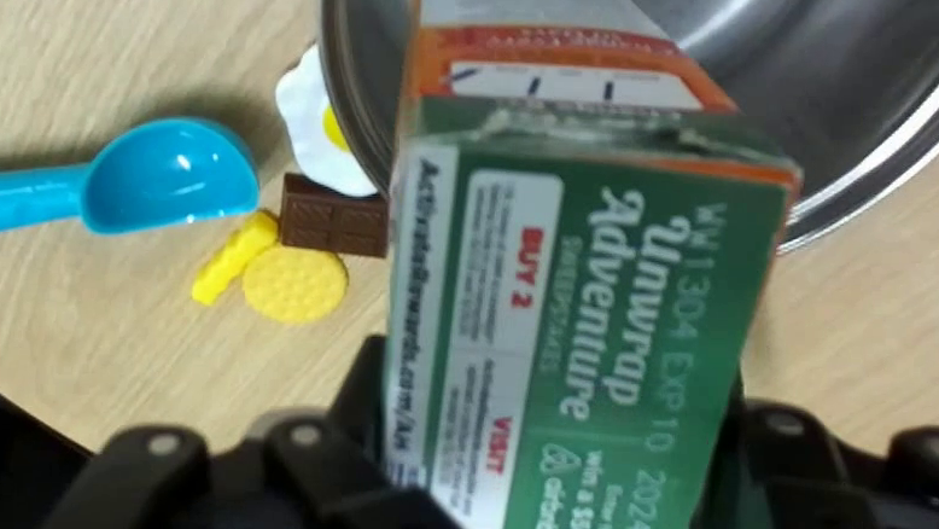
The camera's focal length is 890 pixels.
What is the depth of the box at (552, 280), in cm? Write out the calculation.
True size ≈ 4.8 cm
Opposite edges: (393, 265), (757, 300)
Apparent size = sqrt((757 - 393)^2 + (300 - 265)^2) = 366 px
Distance = focal length * true size / apparent size = 890 * 4.8 / 366 = 11.7 cm
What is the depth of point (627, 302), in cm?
11.6
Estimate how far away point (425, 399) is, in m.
0.125
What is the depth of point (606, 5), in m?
0.177
